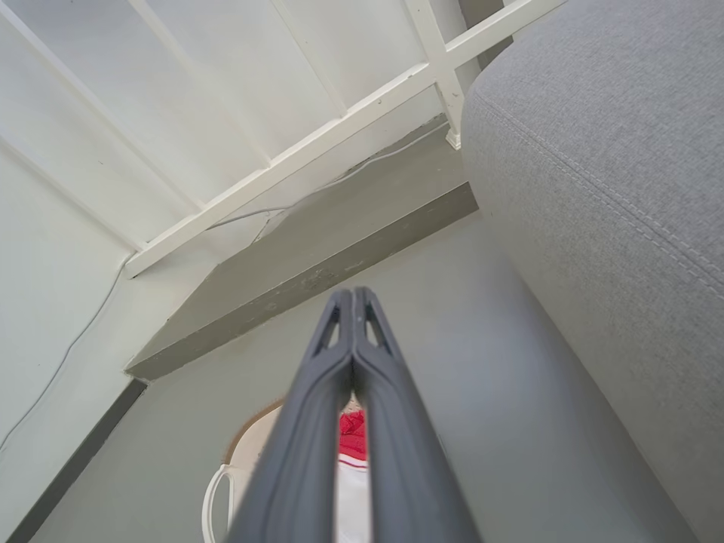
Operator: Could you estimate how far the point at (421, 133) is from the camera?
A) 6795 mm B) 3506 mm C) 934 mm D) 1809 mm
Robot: C) 934 mm
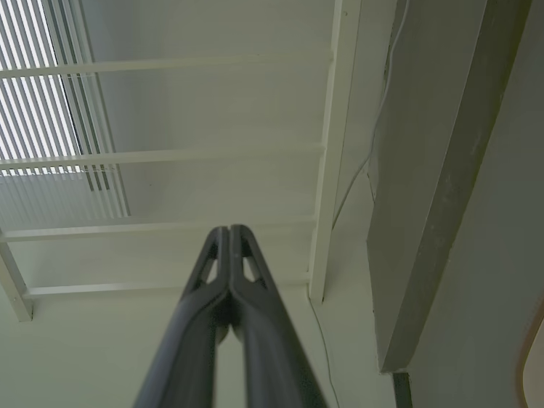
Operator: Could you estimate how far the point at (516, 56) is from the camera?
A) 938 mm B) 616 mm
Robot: B) 616 mm
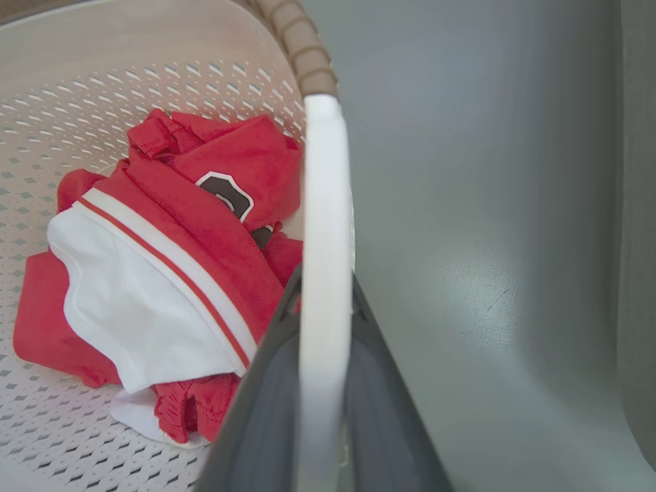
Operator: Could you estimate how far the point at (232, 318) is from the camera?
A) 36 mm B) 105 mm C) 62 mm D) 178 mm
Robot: D) 178 mm
